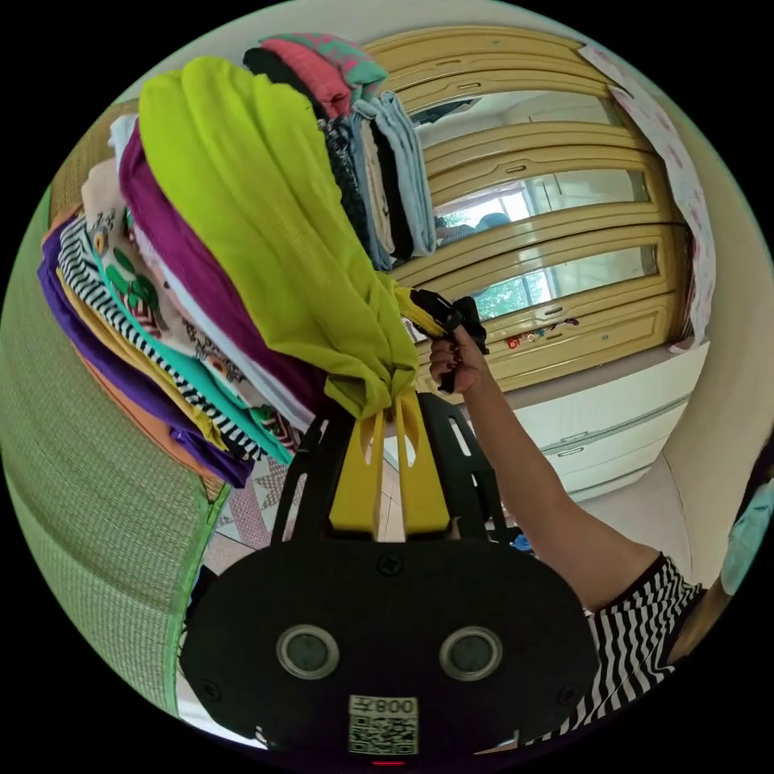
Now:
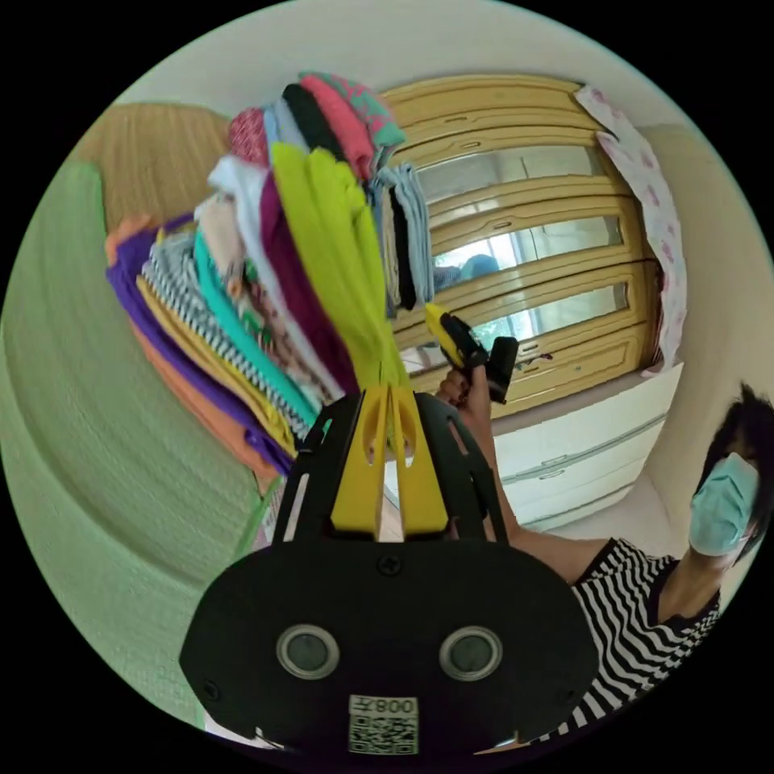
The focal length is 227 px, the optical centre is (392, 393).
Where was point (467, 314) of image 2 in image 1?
[477, 272]
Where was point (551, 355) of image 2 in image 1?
[576, 321]
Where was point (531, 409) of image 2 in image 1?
[555, 380]
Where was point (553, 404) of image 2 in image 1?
[576, 376]
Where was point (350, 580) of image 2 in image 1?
on the gripper
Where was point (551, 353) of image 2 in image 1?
[576, 318]
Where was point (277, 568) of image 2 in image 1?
on the gripper
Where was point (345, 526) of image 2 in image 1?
on the gripper
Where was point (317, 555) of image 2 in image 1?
on the gripper
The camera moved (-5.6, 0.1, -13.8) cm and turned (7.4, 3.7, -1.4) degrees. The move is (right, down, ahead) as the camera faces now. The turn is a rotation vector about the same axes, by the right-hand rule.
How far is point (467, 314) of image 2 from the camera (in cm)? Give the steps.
In image 1: (477, 272)
Lens distortion: too large to triangulate
Depth by eye ≈ 102.0 cm
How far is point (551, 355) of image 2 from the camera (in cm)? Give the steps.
In image 1: (576, 321)
Lens distortion: too large to triangulate
Depth by eye ≈ 109.2 cm
